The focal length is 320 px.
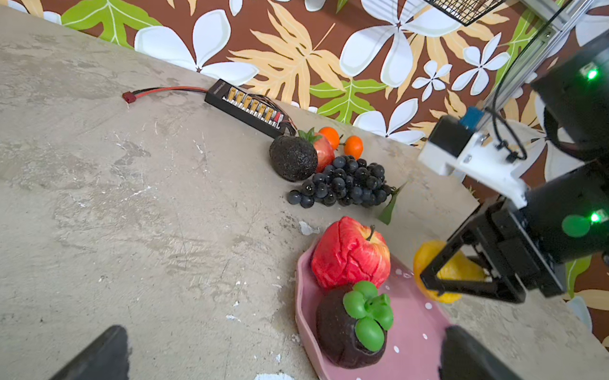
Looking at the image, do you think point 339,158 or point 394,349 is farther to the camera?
point 339,158

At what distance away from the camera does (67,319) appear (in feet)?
0.704

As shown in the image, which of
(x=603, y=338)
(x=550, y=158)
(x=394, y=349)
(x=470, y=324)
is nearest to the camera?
(x=394, y=349)

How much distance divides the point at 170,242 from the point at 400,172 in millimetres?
515

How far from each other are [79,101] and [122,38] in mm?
226

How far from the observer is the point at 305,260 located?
0.332m

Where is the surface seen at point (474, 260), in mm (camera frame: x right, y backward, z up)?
(151, -302, -57)

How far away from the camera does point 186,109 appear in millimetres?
455

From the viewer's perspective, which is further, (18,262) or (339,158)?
(339,158)

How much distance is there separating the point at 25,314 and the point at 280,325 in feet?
0.619

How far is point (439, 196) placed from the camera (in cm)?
70.3

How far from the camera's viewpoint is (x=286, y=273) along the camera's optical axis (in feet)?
1.122

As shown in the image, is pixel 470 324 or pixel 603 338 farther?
pixel 603 338

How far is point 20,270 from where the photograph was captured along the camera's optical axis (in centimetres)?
21.8

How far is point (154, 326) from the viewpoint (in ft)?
0.791

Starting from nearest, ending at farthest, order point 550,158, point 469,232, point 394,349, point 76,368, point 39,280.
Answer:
point 76,368 < point 39,280 < point 469,232 < point 394,349 < point 550,158

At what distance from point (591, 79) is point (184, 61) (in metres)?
0.571

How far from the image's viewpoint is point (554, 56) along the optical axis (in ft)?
2.564

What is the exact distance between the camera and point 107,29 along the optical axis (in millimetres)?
505

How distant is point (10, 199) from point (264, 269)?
8.83 inches

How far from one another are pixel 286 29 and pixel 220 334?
0.518m

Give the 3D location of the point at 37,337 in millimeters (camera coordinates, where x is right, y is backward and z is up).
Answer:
(-170, -200, -87)

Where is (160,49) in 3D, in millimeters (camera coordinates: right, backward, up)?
(-262, -549, 240)
